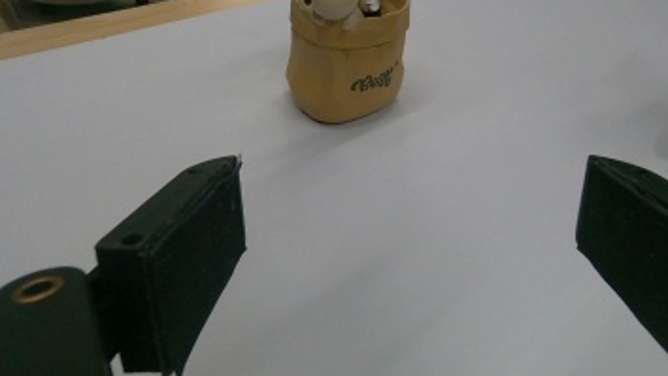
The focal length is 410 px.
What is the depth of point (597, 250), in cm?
9.2
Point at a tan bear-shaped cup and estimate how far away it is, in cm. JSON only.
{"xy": [346, 44], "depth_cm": 24.9}
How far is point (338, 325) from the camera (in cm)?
18.8
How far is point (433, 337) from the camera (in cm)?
18.7
